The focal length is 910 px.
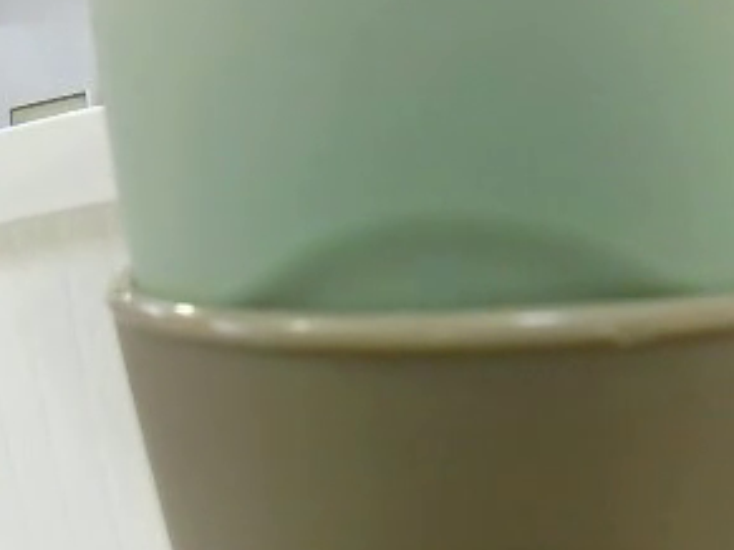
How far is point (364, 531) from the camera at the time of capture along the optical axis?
6.3 centimetres

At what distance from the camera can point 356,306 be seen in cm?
6.1

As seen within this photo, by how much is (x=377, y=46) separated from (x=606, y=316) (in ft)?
0.07

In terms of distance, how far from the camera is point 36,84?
443.6 centimetres

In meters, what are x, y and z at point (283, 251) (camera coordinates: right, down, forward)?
(-0.006, -0.002, 0.062)

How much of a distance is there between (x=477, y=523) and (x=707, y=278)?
0.075 ft

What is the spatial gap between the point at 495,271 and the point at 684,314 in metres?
0.01

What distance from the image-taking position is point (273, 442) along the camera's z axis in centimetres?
6.3

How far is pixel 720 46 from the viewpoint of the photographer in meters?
0.05

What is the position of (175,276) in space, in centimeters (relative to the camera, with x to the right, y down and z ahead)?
(-1.5, 0.0, 6.8)

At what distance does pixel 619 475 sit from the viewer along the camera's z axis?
0.06 metres

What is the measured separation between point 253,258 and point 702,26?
1.33 inches

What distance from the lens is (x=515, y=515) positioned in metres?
0.06

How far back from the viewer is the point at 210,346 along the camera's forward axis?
0.210 ft

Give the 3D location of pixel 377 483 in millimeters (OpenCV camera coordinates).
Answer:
(1, 14, 61)

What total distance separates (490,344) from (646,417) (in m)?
0.01

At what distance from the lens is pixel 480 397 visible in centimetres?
5.7
